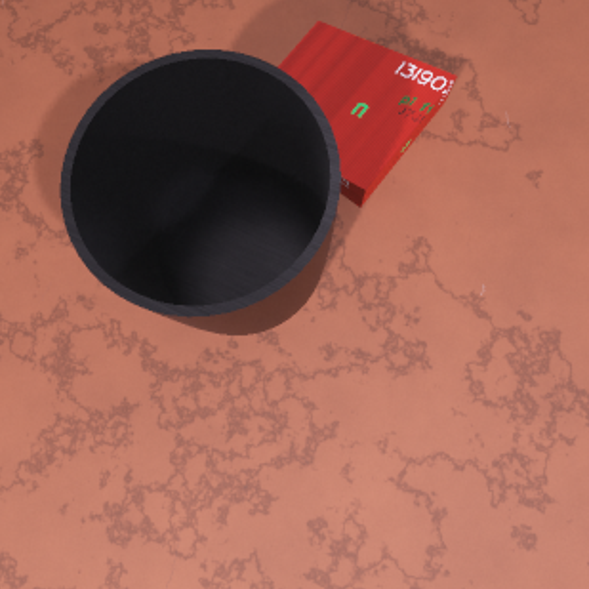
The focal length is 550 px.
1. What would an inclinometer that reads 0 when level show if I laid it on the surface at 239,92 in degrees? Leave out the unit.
90
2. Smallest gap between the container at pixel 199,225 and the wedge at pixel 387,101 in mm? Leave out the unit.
11
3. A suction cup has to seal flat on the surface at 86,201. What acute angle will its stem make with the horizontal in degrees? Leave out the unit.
0
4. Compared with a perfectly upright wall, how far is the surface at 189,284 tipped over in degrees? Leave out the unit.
90
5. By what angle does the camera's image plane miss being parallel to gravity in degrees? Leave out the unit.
82
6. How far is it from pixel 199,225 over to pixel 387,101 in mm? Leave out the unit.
122
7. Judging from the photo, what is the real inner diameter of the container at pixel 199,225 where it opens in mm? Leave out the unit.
93
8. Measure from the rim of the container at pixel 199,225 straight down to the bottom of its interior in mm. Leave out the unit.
110
